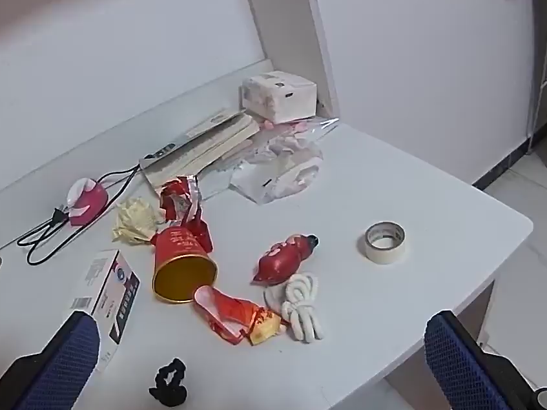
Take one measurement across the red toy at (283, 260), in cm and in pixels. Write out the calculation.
True size ≈ 8.0 cm
Endpoints: (258, 283), (311, 235)
Size in the image = √((311 − 258)² + (283 − 235)²) = 72 px
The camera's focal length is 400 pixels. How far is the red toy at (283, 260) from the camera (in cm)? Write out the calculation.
Distance = focal length × true size ÷ size in the image = 400 × 8.0 ÷ 72 = 44.4 cm
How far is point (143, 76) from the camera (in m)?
0.688
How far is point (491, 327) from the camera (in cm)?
100.3
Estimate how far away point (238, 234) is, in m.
0.520
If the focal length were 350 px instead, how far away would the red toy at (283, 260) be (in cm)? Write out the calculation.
Distance = focal length × true size ÷ size in the image = 350 × 8.0 ÷ 72 = 38.9 cm
